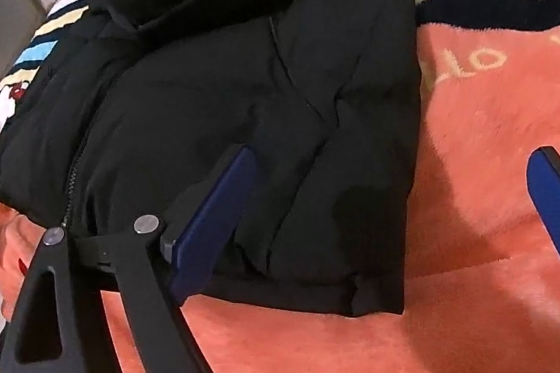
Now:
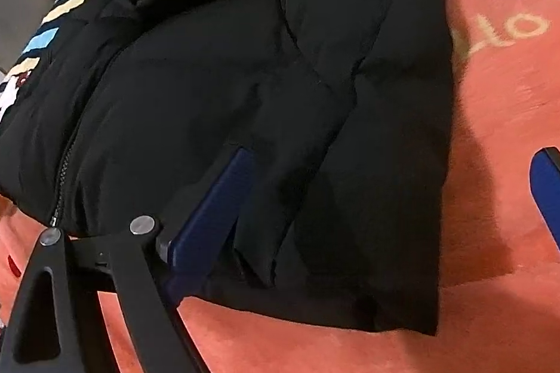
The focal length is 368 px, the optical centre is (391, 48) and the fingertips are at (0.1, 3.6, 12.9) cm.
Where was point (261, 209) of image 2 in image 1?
[258, 211]
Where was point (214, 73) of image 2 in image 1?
[216, 94]
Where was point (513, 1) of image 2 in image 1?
[478, 37]
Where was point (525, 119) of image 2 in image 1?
[481, 140]
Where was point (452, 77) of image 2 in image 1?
[420, 103]
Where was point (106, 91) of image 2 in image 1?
[113, 108]
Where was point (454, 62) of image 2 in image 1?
[421, 90]
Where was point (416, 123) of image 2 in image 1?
[390, 141]
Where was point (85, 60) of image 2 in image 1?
[90, 77]
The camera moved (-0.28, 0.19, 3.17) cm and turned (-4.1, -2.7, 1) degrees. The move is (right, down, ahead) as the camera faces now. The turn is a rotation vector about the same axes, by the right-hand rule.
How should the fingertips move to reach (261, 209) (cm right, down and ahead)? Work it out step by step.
In image 1: (258, 211)
Lens distortion: too large to triangulate
Depth ≈ 12.0 cm
Right of the camera ≈ -4.8 cm
Down from the camera ≈ 5.9 cm
From the fingertips = (right, down, depth) - fingertips = (-4.8, 5.9, 12.0) - (0.1, 3.6, 12.9) = (-4.9, 2.3, -0.9) cm
Between the fingers? no
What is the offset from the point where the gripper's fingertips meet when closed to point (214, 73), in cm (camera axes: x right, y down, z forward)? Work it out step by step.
In image 1: (216, 94)
Lens distortion: noticeable, but triangulation still works here
With the camera's turn undone = (216, 94) rotated by (4.1, 2.7, -1) degrees = (238, 70)
Disparity in x = 238 - 214 = 24 px
Pixels from centre = 238 - 391 = -153 px
Depth = (focal length * move right - pixels from centre * move ahead) / disparity = (368 * (-0.28) - (-153) * 3.17) / 24 = (-103.04 - (-485.01)) / 24 = 381.97 / 24 = 15.9 cm
Right of the camera ≈ -8.3 cm
Down from the camera ≈ 1.2 cm
From the fingertips = (right, down, depth) - fingertips = (-8.3, 1.2, 15.9) - (0.1, 3.6, 12.9) = (-8.4, -2.4, 3.0) cm
Between the fingers? no
